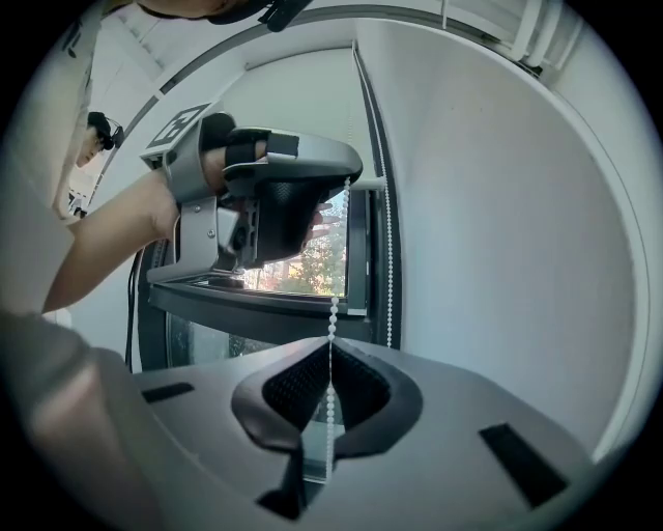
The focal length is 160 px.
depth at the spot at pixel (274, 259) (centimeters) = 14
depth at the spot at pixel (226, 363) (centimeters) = 6
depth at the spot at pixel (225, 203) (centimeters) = 11
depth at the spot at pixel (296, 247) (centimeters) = 14
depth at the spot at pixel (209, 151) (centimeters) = 8
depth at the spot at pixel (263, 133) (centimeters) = 9
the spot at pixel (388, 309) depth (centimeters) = 21
